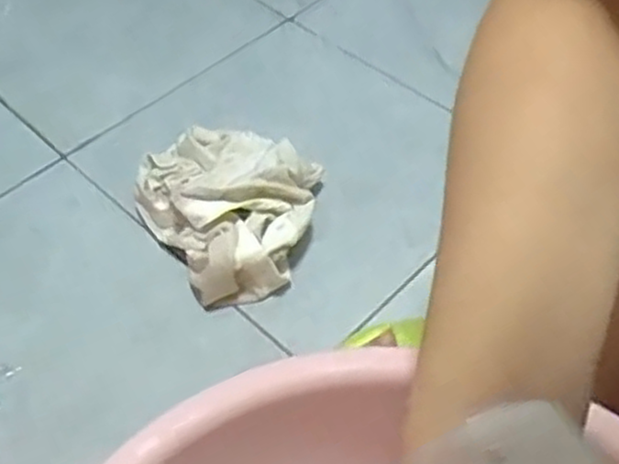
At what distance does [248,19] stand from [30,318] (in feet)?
1.360

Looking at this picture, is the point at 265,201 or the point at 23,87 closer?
the point at 265,201

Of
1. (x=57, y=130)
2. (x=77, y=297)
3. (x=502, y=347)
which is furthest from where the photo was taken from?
(x=57, y=130)

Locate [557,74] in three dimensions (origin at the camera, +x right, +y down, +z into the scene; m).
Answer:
(0.095, -0.061, 0.293)

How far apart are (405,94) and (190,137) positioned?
0.726ft

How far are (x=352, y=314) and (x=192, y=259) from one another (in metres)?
0.128

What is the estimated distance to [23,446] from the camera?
1.563 ft

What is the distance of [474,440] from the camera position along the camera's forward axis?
244 millimetres

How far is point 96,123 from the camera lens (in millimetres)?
657

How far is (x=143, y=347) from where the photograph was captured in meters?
0.528

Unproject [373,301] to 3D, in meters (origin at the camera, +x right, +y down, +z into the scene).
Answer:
(0.048, 0.052, 0.565)

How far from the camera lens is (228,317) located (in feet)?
1.800

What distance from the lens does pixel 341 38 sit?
0.767m

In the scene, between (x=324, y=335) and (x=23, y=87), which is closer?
(x=324, y=335)

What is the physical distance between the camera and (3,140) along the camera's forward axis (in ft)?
2.124

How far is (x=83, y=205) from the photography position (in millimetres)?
598

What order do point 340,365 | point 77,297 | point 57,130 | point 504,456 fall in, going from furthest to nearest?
point 57,130, point 77,297, point 340,365, point 504,456

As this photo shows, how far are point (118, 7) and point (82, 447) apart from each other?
485 millimetres

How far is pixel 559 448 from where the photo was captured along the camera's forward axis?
237mm

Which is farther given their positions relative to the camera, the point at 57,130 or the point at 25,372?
the point at 57,130

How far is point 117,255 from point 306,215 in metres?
0.154

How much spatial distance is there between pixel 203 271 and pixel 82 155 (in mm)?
195

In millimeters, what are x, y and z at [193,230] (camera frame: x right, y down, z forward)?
(-88, -1, 547)
